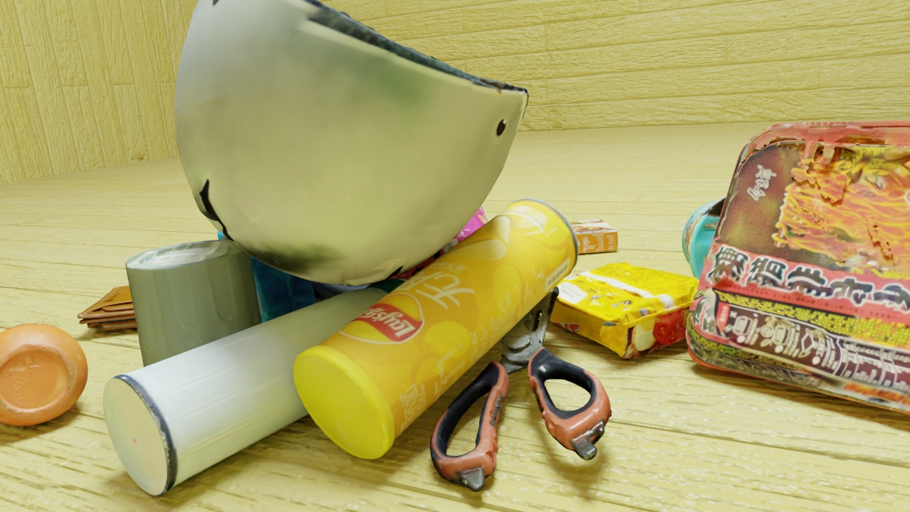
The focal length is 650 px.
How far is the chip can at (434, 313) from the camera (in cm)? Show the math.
Edge pixels: (319, 428), (547, 203)
Actual size across the view ~ 20.6 cm
Size in pixels = sqrt((547 - 319)**2 + (428 - 203)**2) = 320 px
Depth = focal length * actual size / size in pixels = 650 * 20.6 / 320 = 41.8 cm
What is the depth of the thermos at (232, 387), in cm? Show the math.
Edge pixels: (103, 391), (397, 284)
Actual size across the view ~ 20.3 cm
Size in pixels = sqrt((397 - 103)**2 + (391 - 284)**2) = 313 px
Depth = focal length * actual size / size in pixels = 650 * 20.3 / 313 = 42.2 cm
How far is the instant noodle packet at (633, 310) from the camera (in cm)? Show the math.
Edge pixels: (552, 311), (688, 311)
Actual size across the view ~ 10.8 cm
Size in pixels = 688 - 552 = 136 px
Depth = focal length * actual size / size in pixels = 650 * 10.8 / 136 = 51.6 cm
